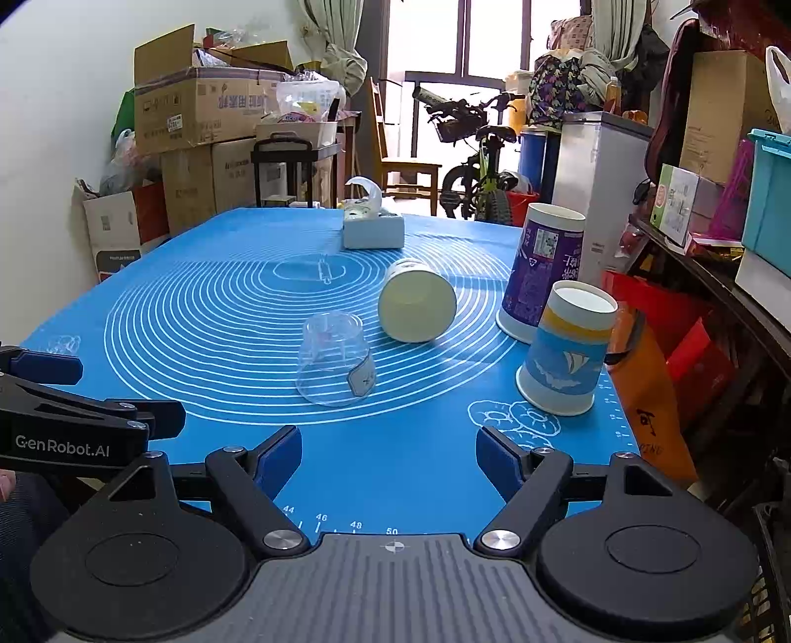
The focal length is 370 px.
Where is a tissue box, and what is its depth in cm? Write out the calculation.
Pixel: (364, 233)
Edge pixels: (342, 230), (404, 230)
Size in the image = 404 - 342 = 62 px
Actual size ≈ 8.9 cm
Distance = focal length × actual size / size in the image = 370 × 8.9 / 62 = 53.1 cm
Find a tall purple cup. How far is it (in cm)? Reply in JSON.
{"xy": [550, 244], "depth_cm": 29.0}
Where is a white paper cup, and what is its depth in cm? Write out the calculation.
Pixel: (416, 300)
Edge pixels: (407, 342), (428, 265)
Size in the image = √((428 - 407)² + (342 - 265)²) = 80 px
Actual size ≈ 6.9 cm
Distance = focal length × actual size / size in the image = 370 × 6.9 / 80 = 31.9 cm
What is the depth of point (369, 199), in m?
0.526
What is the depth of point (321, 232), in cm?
59.5
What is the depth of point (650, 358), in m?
0.600
